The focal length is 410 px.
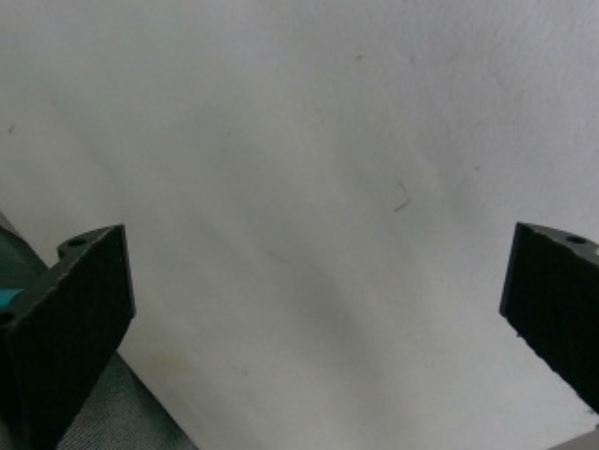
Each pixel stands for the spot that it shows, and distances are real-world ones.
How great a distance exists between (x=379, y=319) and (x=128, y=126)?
0.283 ft

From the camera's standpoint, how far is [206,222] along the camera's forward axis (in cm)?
10.8

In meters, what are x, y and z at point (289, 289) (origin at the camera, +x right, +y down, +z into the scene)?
(-0.003, 0.018, 0.115)

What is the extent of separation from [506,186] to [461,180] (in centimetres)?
1.2

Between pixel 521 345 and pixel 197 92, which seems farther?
pixel 521 345

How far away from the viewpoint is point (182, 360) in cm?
11.8

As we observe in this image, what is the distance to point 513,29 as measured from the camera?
0.100 m

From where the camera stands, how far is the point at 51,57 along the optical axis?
0.094m

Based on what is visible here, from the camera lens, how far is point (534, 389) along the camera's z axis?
0.423 ft

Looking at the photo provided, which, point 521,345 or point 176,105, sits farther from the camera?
point 521,345

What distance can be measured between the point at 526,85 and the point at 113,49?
0.334 ft

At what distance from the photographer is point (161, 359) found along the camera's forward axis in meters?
0.118

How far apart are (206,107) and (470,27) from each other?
6.6 cm

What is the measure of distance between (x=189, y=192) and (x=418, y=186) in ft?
0.197

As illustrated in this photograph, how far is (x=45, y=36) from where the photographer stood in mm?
93

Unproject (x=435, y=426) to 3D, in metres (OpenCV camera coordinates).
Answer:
(0.042, 0.063, 0.130)

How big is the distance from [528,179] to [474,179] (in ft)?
0.047

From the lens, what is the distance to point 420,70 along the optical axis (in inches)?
3.99

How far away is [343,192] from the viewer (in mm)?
108

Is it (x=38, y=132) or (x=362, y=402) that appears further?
(x=362, y=402)

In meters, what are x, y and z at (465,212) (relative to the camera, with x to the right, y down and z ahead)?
(0.044, -0.003, 0.112)
